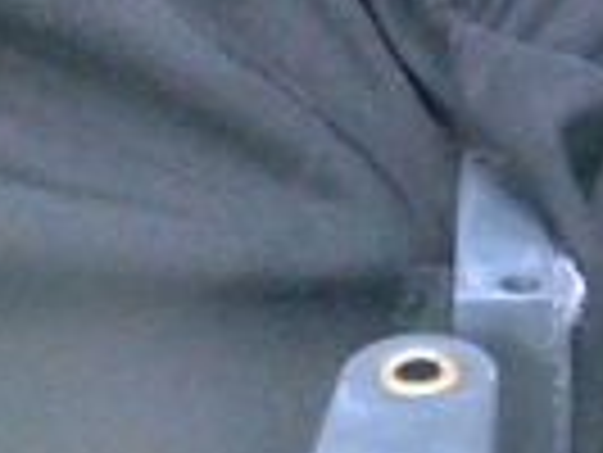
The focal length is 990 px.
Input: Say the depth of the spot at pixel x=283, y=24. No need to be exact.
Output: Around 13 centimetres
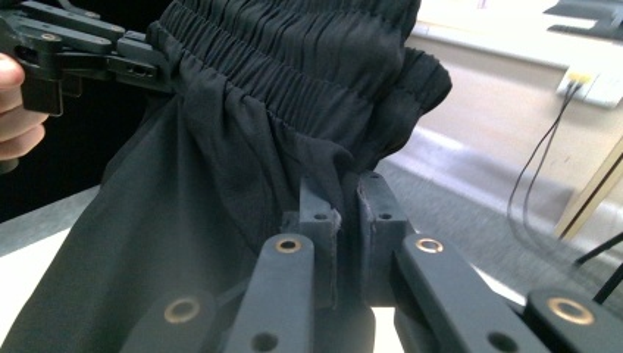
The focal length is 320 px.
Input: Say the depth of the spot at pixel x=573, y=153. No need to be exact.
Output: Around 119 centimetres
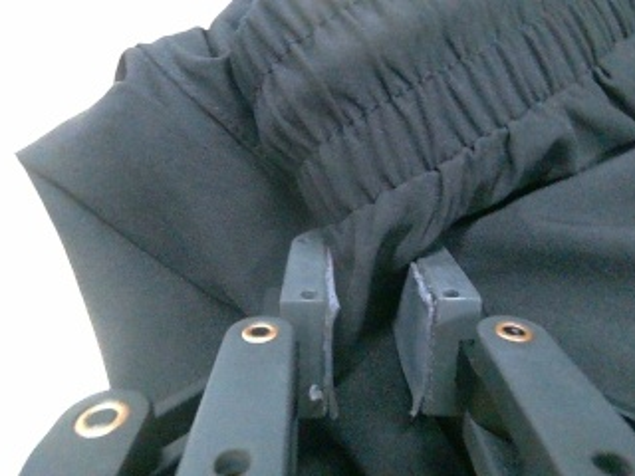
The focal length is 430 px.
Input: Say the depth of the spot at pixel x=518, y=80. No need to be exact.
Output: Around 10 centimetres
